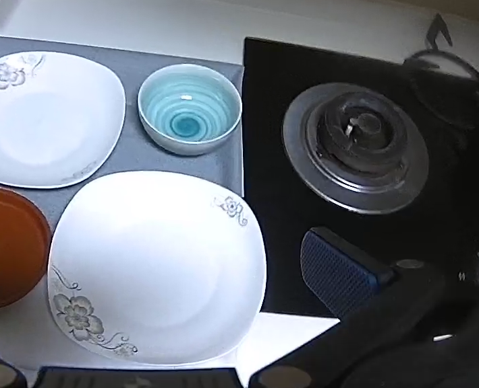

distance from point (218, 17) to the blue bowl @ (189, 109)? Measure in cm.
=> 20.6 centimetres
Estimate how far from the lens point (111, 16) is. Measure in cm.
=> 70.3 centimetres
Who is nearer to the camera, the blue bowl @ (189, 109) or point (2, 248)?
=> Point (2, 248)
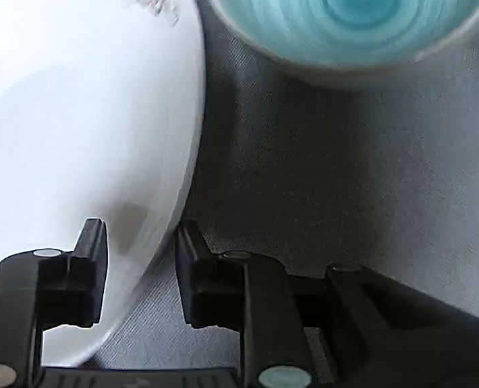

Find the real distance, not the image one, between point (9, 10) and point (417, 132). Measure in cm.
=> 22.7 centimetres
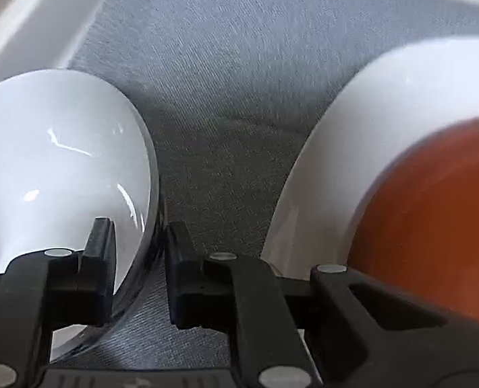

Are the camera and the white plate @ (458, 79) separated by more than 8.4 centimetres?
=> Yes
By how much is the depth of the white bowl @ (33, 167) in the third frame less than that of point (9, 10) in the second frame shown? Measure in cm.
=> 6.9 centimetres
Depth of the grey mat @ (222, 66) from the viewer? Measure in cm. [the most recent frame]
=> 25.0 centimetres
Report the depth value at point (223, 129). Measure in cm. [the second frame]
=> 21.7 centimetres
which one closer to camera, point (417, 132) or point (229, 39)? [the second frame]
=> Point (417, 132)
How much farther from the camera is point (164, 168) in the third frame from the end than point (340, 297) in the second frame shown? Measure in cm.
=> 48.8 centimetres
